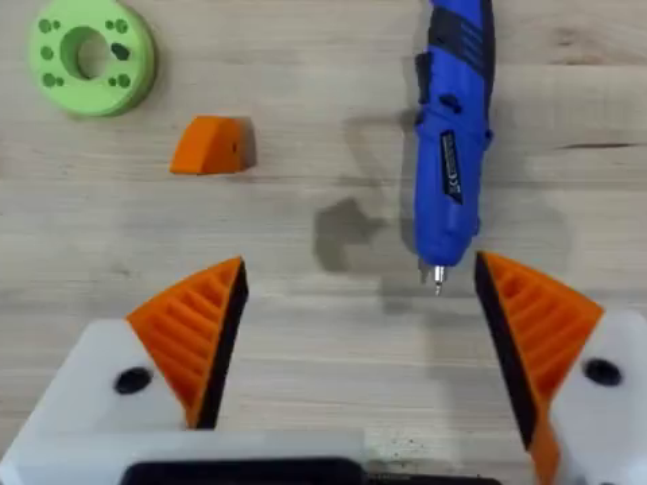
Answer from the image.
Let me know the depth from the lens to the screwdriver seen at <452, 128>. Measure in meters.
About 0.327 m.
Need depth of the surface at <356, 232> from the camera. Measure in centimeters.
39.0 cm or so.
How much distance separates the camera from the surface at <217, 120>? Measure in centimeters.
Somewhere near 33.2 cm.
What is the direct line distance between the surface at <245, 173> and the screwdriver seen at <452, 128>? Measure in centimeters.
That's roughly 16.3 cm.
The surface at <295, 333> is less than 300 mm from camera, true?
No.
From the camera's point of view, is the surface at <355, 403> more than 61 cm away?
No.
